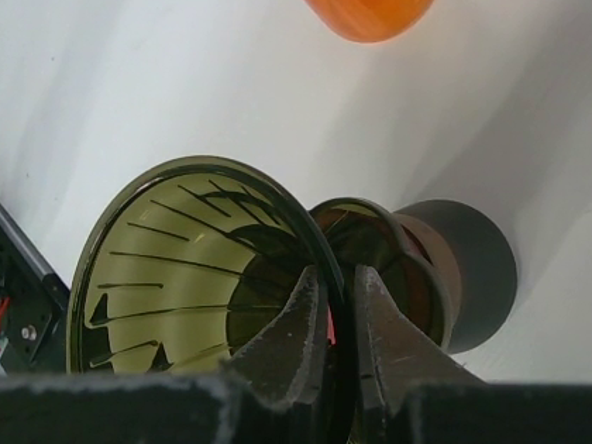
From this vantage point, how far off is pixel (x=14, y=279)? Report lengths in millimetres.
approx. 567 mm
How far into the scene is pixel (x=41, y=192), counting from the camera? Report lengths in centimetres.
approx. 56.3 cm
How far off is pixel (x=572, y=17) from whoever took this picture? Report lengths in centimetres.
approx. 28.5 cm
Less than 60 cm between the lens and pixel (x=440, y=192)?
yes
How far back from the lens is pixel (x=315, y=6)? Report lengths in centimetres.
approx. 32.9 cm
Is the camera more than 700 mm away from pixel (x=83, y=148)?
no
